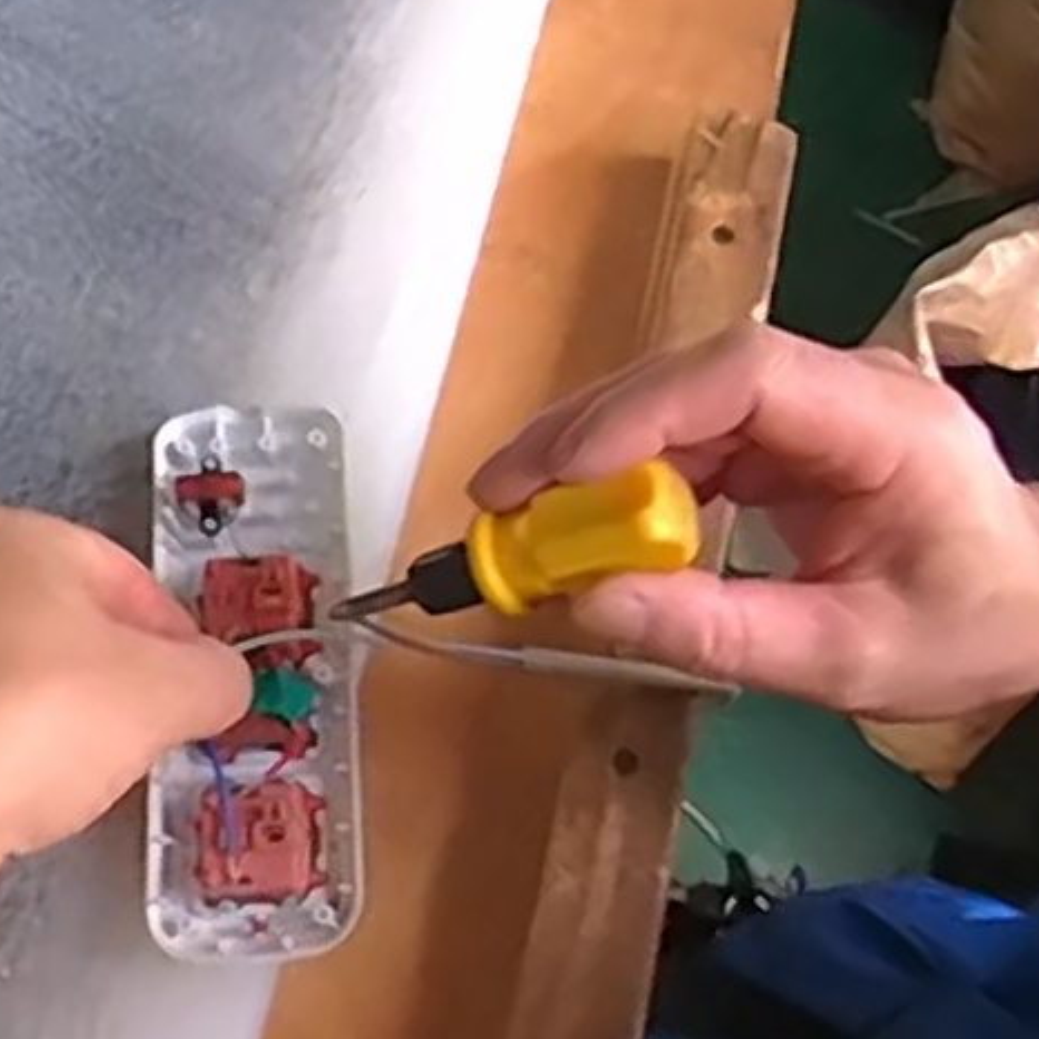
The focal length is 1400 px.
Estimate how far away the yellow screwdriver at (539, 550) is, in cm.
31.6
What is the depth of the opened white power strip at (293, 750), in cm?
40.1
